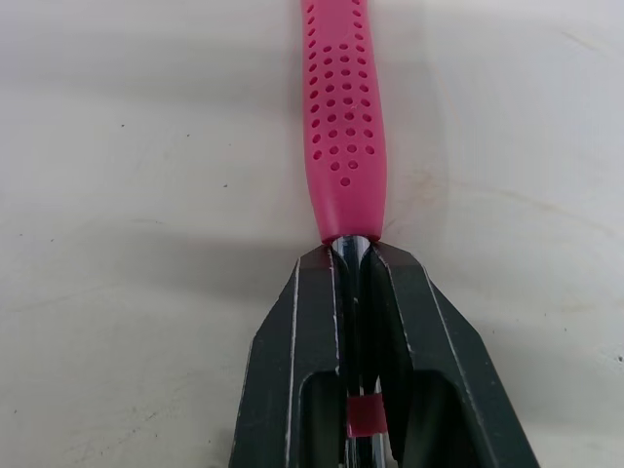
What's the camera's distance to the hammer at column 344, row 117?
Around 100 millimeters.
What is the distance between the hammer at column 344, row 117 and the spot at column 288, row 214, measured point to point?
roughly 30 millimeters
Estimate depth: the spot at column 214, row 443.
That's 88 millimeters.
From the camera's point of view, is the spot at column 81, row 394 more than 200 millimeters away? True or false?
False.
